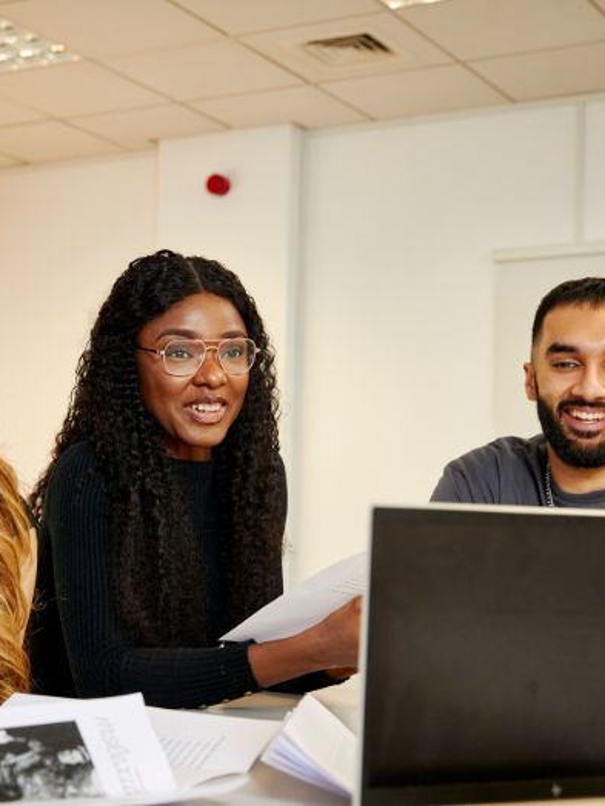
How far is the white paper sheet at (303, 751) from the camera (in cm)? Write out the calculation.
Edge pixels: (273, 738), (353, 790)
Physical size ~ 9.8 cm
Size in the image = sqrt((353 - 273)**2 + (790 - 738)**2) = 95 px
Focal length ~ 1230 px
Distance from the camera = focal length * physical size / size in the image = 1230 * 9.8 / 95 = 126.9 cm
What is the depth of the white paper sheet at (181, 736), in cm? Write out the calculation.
Edge pixels: (4, 706), (272, 737)
Physical size ~ 30.6 cm
Size in the image = sqrt((272 - 4)**2 + (737 - 706)**2) = 270 px
Distance from the camera = focal length * physical size / size in the image = 1230 * 30.6 / 270 = 139.4 cm
